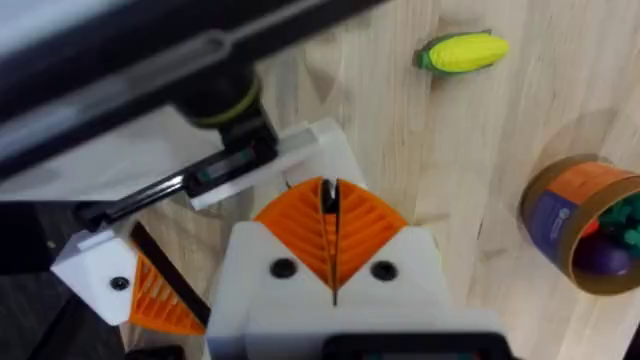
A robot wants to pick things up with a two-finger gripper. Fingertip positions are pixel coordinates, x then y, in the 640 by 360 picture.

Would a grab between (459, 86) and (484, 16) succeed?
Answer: Yes

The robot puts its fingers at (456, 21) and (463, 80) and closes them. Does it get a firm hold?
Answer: Yes

